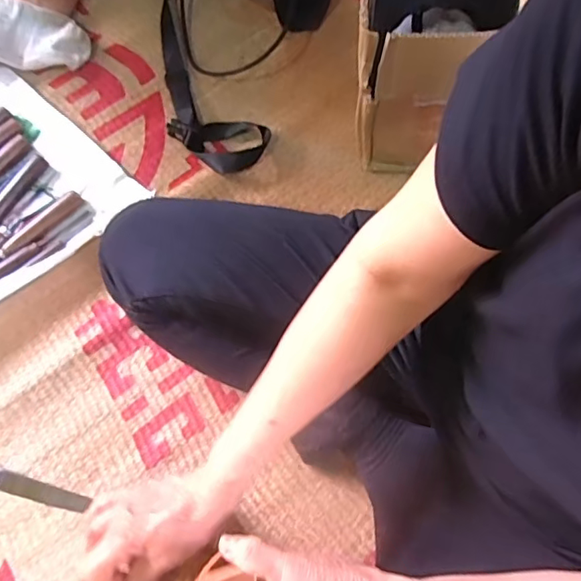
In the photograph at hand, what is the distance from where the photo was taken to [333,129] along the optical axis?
2.256 ft

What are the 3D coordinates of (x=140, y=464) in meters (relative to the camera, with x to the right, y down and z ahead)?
(-0.159, 0.182, 0.571)

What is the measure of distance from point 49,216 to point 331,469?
43.3 cm

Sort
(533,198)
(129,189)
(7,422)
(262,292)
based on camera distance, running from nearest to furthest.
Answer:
(533,198)
(262,292)
(7,422)
(129,189)

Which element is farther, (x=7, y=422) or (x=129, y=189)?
(x=129, y=189)

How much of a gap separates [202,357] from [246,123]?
323 millimetres

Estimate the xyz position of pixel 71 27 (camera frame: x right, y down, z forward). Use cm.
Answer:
(-28.4, -34.2, 68.0)

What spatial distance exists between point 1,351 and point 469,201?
547 millimetres

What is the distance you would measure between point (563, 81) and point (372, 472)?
0.420 metres

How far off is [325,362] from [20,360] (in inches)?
15.45

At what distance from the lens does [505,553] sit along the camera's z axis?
1.373 feet

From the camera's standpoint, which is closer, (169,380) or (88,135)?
(169,380)

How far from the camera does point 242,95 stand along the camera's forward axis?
0.696 meters

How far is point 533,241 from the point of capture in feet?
0.827

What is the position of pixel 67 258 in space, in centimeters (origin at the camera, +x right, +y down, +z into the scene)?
(-25.2, -3.7, 60.1)

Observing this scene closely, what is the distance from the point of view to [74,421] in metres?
0.585

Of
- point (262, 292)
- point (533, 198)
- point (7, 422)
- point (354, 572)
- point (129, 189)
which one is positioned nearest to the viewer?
point (533, 198)

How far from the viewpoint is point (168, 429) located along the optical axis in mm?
581

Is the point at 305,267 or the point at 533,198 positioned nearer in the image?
the point at 533,198

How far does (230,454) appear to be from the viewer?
15.80 inches

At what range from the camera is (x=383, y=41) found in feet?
1.528

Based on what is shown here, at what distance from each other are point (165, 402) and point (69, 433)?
106 mm

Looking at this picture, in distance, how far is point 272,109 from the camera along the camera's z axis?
2.264ft
